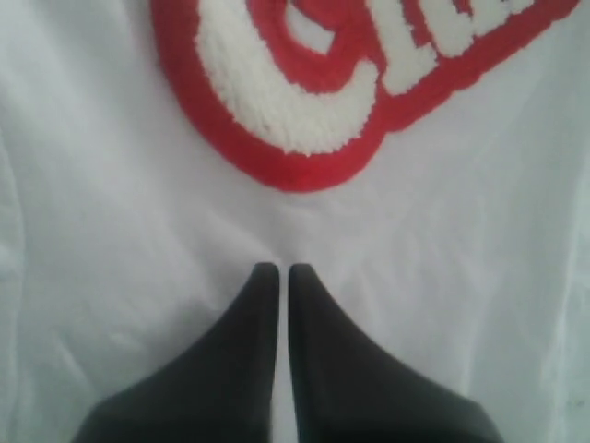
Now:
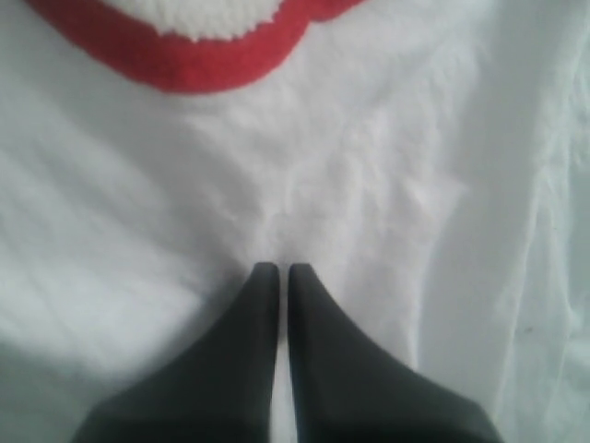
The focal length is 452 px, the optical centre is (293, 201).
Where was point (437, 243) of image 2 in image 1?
[491, 295]
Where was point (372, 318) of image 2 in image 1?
[434, 359]
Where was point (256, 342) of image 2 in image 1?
on the gripper
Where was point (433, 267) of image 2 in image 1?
[488, 317]
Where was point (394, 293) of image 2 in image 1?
[453, 338]
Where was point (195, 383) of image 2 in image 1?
on the gripper
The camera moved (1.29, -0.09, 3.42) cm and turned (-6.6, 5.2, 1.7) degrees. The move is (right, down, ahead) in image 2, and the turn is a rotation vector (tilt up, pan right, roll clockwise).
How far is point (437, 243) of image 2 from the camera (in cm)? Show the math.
Match in image 1: (491, 295)
Lens distortion: small
With the camera's turn undone = (491, 295) rotated by (6.6, -5.2, -1.7) degrees = (443, 234)
Shift in y = 234 - 243 = -9 px, too small to triangulate
Depth ≈ 17.4 cm
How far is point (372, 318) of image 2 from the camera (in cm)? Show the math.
Match in image 1: (434, 359)
Lens distortion: small
With the camera's turn undone = (434, 359) rotated by (6.6, -5.2, -1.7) degrees = (390, 296)
Shift in y = 296 - 318 = -22 px
Pixels from centre = 296 - 201 = 95 px
Depth = (focal length · move down - pixels from centre · move ahead) / shift = (452 · (-0.09) - 95 · 3.42) / (-22) = (-40.68 - 324.9) / (-22) = -365.58 / (-22) = 16.6 cm
